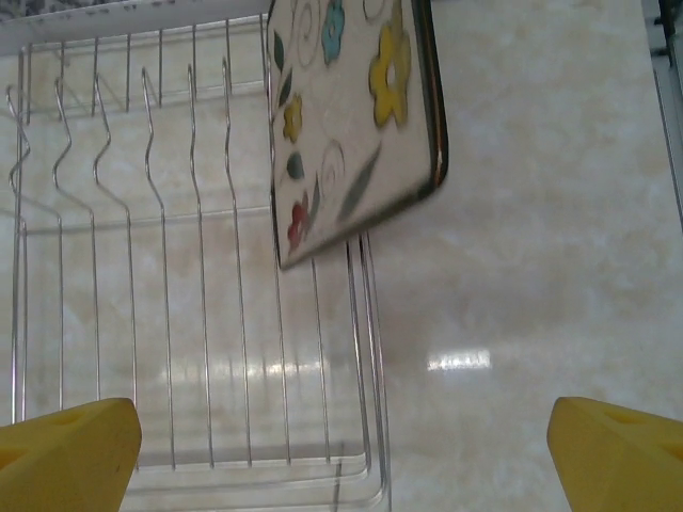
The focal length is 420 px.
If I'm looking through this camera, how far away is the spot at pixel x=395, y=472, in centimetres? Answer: That's 32.5 centimetres.
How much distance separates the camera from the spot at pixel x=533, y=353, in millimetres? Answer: Depth: 327 millimetres.
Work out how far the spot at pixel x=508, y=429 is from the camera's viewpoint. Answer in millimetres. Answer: 321 millimetres from the camera.
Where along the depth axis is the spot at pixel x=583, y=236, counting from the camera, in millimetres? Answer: Roughly 334 millimetres from the viewpoint.
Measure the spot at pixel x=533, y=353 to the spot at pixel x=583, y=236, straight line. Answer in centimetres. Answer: Approximately 10.3 centimetres.
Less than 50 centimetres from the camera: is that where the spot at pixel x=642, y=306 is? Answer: yes
